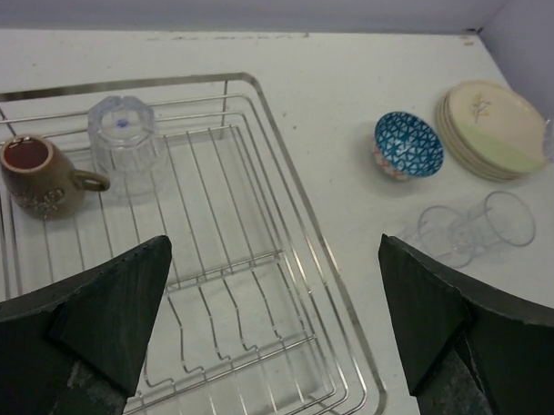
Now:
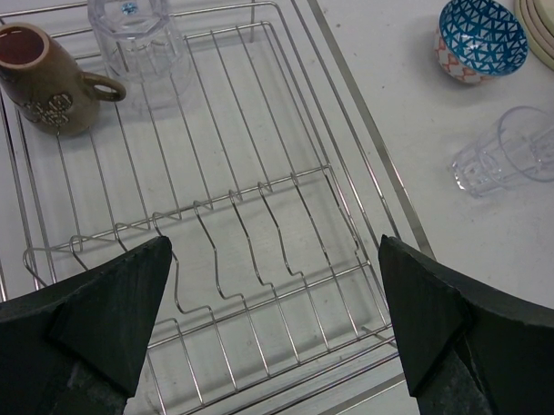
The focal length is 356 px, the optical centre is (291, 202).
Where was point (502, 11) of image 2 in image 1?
[424, 125]
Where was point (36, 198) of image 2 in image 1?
[16, 275]
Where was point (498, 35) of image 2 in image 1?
[422, 142]
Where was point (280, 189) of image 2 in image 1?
[239, 269]
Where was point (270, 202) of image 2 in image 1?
[230, 281]
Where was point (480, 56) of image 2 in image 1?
[409, 157]
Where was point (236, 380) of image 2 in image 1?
out of view
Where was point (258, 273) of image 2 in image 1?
[217, 347]
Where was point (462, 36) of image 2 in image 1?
[395, 141]
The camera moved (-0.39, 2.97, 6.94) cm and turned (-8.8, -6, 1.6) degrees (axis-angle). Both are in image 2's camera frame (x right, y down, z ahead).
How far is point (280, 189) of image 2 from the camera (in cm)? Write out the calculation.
Match in image 1: (239, 269)
Lens distortion: small
With the camera's turn undone = (239, 269) rotated by (8.8, 6, -1.6) degrees = (278, 214)
Parallax in y = 214 − 189 = 25 px
Pixels from centre = 214 − 202 = 12 px
Depth = (focal length × move down − pixels from centre × move ahead) / parallax = (356 × 2.97 − 12 × 6.94) / 25 = (1057.32 − 83.28) / 25 = 974.04 / 25 = 39.0 cm
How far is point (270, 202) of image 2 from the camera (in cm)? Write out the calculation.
Match in image 1: (230, 281)
Lens distortion: small
With the camera's turn undone = (230, 281) rotated by (8.8, 6, -1.6) degrees = (270, 226)
Parallax in y = 226 − 202 = 24 px
Pixels from centre = 226 − 202 = 24 px
Depth = (focal length × move down − pixels from centre × move ahead) / parallax = (356 × 2.97 − 24 × 6.94) / 24 = (1057.32 − 166.56) / 24 = 890.76 / 24 = 37.1 cm
